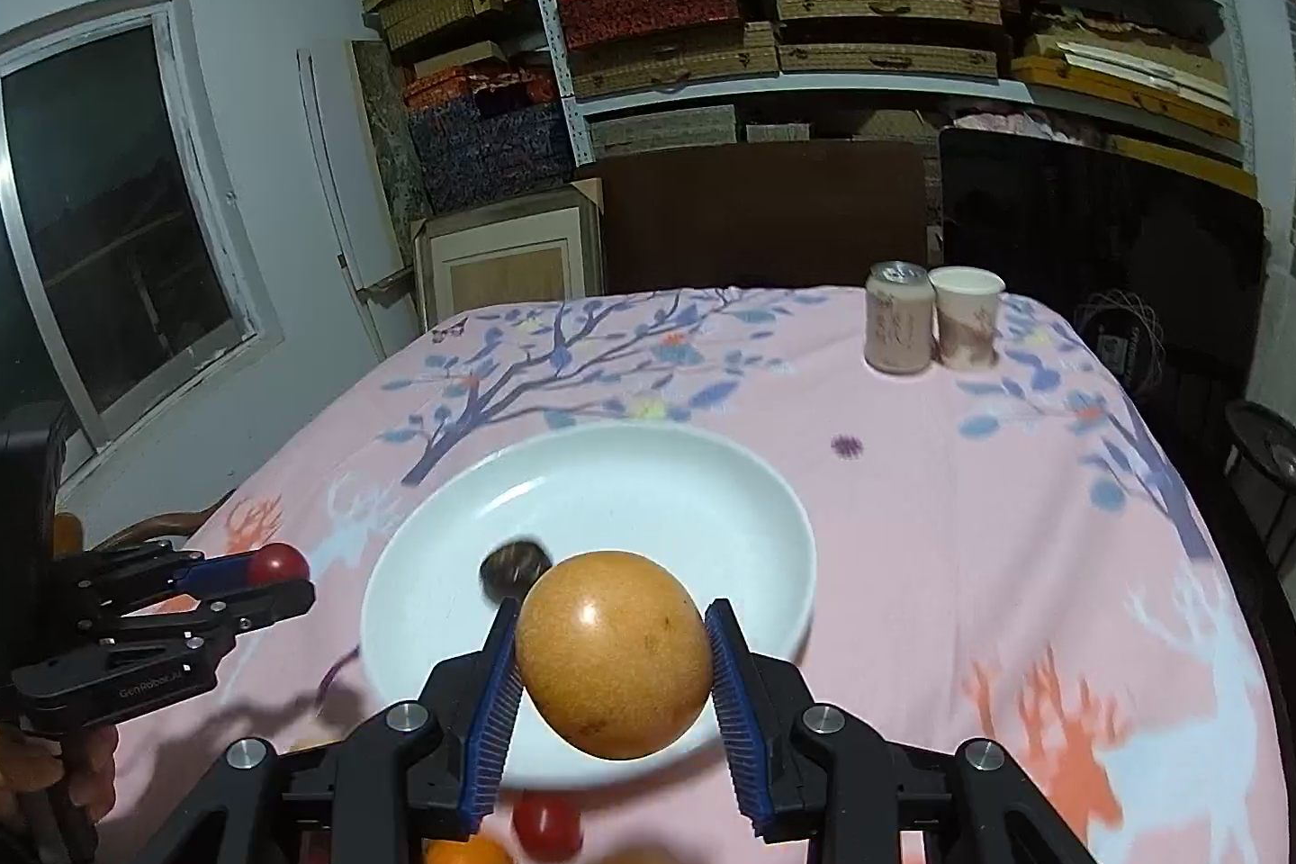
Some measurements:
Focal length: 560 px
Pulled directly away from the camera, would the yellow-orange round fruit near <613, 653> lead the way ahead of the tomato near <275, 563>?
no
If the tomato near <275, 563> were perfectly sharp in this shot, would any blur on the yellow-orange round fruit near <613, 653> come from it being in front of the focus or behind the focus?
in front of the focus
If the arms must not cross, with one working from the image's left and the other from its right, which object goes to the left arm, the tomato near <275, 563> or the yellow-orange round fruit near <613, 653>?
the tomato
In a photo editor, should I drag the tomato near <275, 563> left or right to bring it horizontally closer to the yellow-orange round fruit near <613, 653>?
right
